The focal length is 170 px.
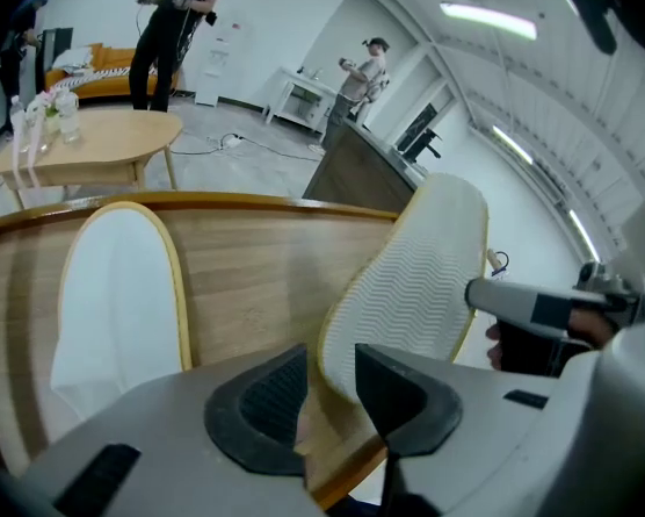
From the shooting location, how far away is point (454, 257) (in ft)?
0.401

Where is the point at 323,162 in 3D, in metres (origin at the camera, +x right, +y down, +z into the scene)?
(0.000, -0.375, 0.634)

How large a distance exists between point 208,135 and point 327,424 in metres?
2.067

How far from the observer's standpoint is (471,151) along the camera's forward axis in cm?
337.5

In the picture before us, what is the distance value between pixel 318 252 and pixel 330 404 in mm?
157

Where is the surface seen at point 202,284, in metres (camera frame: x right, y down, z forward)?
(-0.098, 0.021, 0.128)

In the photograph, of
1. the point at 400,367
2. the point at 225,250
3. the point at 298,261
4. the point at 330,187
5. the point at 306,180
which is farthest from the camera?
the point at 306,180

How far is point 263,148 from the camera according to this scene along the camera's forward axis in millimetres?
1615

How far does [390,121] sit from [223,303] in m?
4.469

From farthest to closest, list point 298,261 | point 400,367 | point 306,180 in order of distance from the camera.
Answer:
point 306,180 > point 298,261 > point 400,367

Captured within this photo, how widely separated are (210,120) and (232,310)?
2369mm

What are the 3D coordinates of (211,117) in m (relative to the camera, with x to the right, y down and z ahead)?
(-1.269, -1.592, 1.500)

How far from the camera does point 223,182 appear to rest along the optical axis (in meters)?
1.094

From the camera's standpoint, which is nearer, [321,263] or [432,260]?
[432,260]

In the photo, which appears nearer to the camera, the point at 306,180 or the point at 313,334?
the point at 313,334

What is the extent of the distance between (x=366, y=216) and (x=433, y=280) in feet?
0.660

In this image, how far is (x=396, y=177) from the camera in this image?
1.300ft

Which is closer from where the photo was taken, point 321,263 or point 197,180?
point 321,263

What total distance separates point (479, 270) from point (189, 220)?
0.861 ft

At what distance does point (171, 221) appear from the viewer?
132mm

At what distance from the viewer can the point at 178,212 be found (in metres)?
0.138

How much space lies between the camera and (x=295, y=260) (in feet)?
0.611

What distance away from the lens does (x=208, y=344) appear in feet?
0.362
